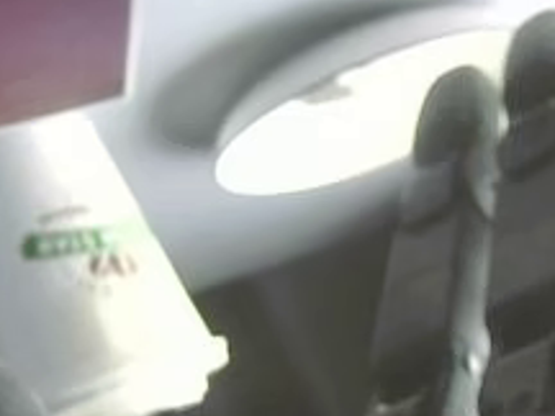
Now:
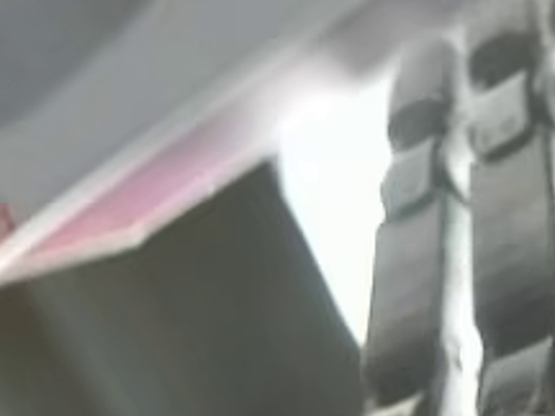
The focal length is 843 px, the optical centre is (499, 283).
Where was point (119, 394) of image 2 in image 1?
[324, 382]
